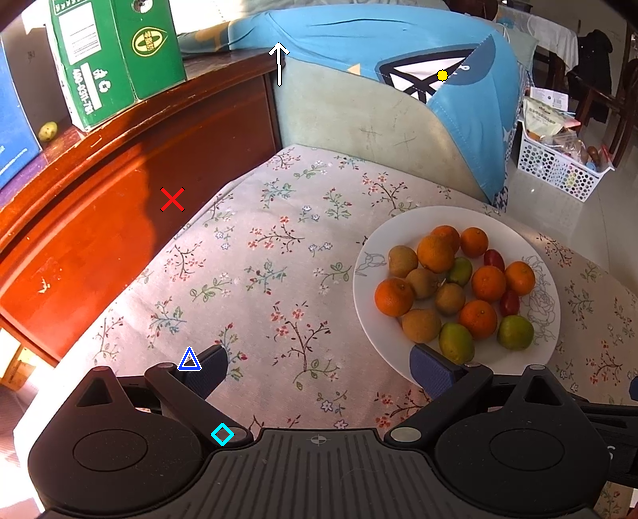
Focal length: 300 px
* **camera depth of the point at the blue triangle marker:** 23.7 centimetres.
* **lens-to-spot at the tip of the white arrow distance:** 31.4 centimetres.
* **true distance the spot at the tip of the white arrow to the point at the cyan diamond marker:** 43.5 centimetres.
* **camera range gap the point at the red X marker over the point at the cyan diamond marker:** 25.3 centimetres.
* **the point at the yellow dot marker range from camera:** 23.9 centimetres.
